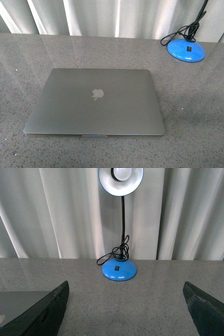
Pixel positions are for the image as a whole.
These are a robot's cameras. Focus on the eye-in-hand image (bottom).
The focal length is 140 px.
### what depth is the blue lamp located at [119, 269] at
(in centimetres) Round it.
Estimated at 52cm.

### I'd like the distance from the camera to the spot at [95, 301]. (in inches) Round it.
Around 17in.

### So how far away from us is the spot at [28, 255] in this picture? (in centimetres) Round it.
That's 65cm.

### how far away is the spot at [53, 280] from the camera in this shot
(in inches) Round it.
The camera is 20in from the spot at [53, 280].

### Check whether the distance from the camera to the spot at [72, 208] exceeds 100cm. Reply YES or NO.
NO.

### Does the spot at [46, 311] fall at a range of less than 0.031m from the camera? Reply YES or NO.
NO.

